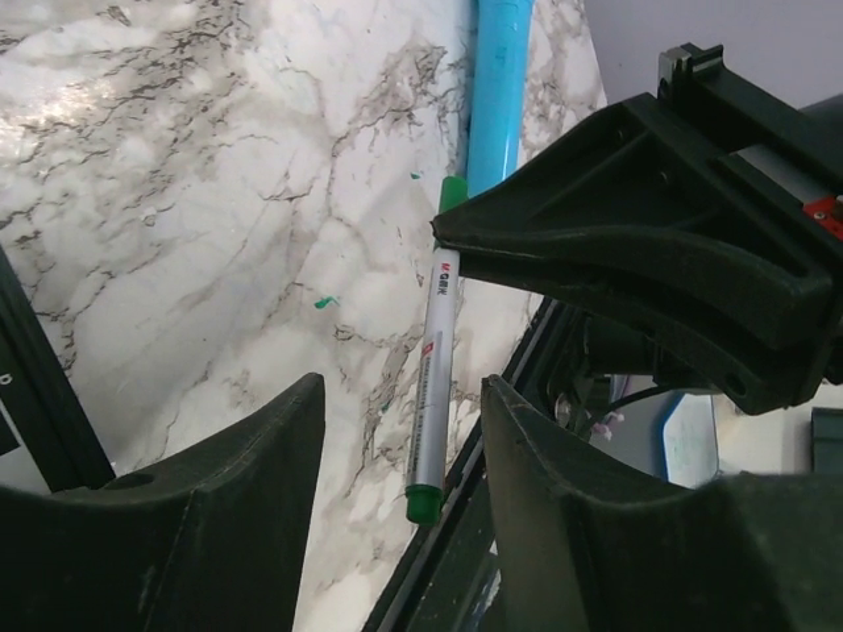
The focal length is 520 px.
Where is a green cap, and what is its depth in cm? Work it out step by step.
Location: (423, 497)
Opposite edges: (424, 485), (424, 524)
Size in the image = 524 - 485 = 39 px
Actual size ≈ 1.0 cm
Depth = focal length * actual size / size in the image = 520 * 1.0 / 39 = 13.3 cm
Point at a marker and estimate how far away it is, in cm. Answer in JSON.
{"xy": [426, 466], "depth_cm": 14.0}
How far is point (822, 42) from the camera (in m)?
0.503
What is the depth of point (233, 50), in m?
0.210
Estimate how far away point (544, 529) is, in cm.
6.9
